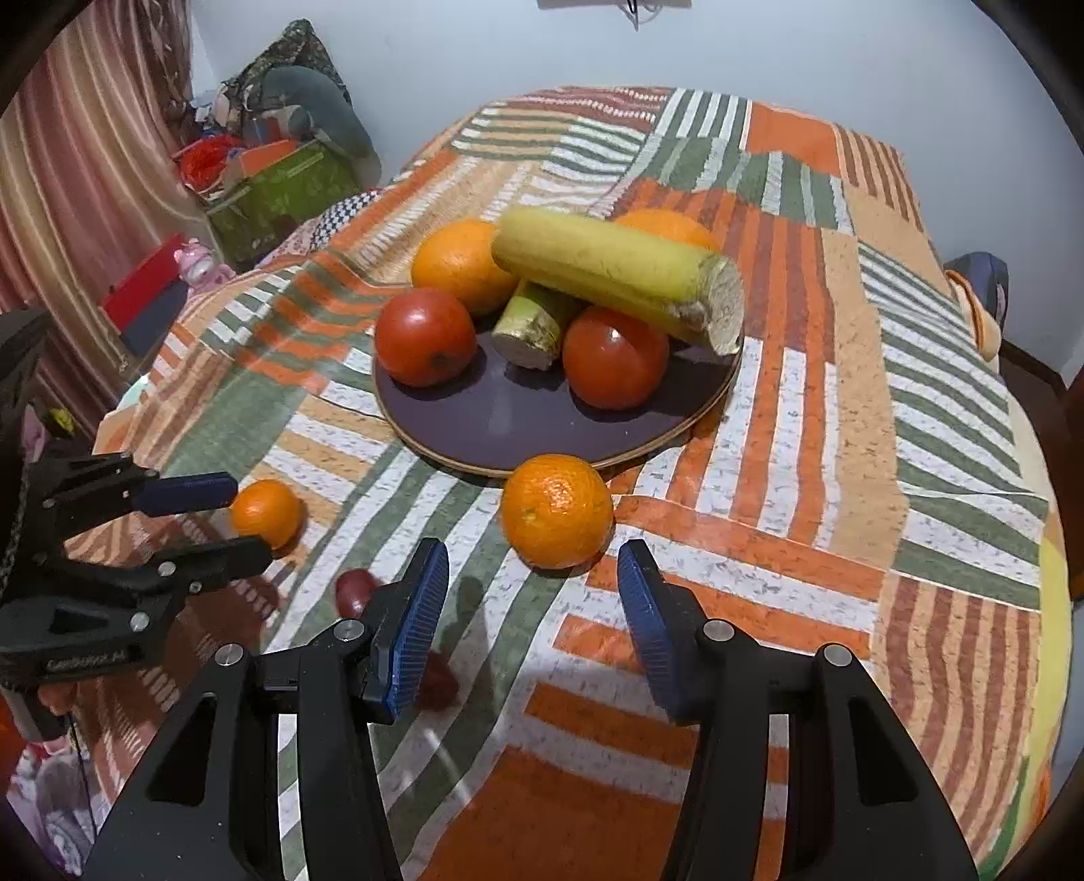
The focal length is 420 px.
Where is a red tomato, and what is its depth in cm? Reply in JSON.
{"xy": [615, 359], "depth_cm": 15.5}
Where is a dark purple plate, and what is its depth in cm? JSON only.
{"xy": [502, 414], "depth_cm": 19.2}
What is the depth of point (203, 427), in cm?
23.1
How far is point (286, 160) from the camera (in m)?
0.975
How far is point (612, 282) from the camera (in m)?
0.135
